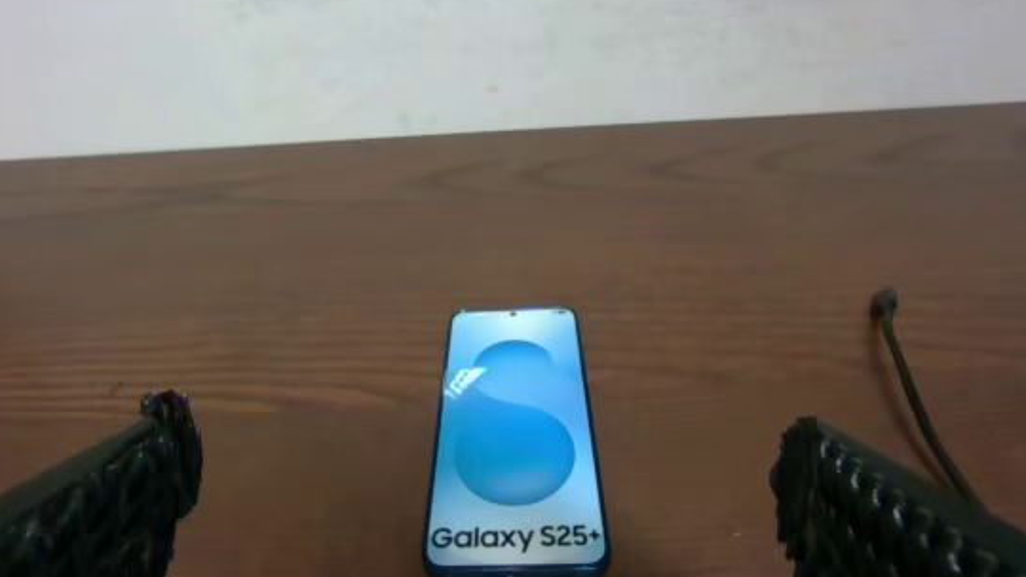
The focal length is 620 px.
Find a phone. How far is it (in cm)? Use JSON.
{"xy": [513, 524], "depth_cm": 25.0}
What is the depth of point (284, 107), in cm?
58.8
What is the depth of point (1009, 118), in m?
0.587
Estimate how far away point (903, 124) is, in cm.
58.8
